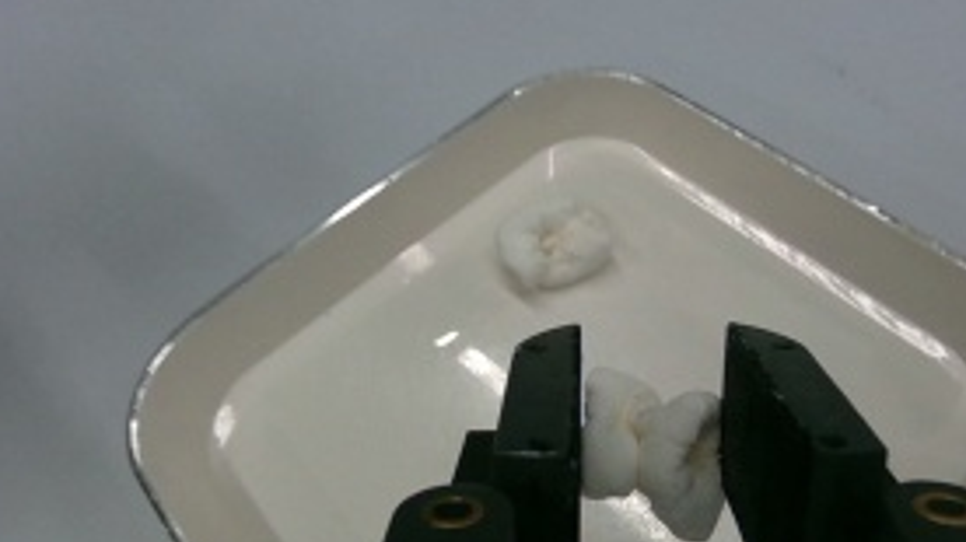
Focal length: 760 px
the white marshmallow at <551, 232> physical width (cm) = 2.5
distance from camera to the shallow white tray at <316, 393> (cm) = 17.8
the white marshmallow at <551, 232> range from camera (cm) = 17.7
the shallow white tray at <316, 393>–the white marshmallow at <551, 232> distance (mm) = 67
